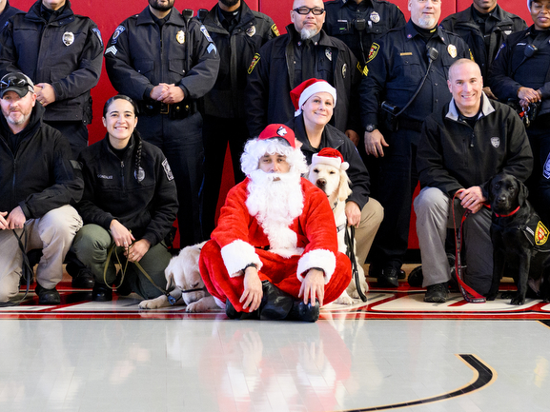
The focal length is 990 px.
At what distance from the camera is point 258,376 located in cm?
355

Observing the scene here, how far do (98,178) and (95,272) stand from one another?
1.70 ft

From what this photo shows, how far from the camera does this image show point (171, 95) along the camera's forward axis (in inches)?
221

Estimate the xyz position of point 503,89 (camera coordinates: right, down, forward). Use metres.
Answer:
(1.31, -0.67, 5.85)

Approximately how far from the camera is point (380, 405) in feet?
10.6

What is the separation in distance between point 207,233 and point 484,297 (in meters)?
1.77

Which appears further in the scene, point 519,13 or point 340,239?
point 519,13

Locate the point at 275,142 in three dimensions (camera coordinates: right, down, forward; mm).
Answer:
(-3, -316, 4907)

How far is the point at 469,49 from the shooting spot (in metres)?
6.03

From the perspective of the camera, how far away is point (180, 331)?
4.35m

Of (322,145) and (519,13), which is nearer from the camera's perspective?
(322,145)

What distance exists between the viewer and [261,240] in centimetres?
479

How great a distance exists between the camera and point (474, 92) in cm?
539

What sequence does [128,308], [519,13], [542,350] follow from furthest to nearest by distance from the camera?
1. [519,13]
2. [128,308]
3. [542,350]

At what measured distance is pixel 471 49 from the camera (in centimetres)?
615

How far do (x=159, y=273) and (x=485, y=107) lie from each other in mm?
1974

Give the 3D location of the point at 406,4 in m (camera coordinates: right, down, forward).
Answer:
(0.90, -1.39, 6.90)

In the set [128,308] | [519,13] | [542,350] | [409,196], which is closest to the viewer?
[542,350]

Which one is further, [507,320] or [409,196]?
[409,196]

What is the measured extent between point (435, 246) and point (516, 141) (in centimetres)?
72

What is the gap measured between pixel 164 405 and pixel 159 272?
2015 millimetres

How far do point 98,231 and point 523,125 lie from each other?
2.37m

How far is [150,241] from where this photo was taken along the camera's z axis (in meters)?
5.16
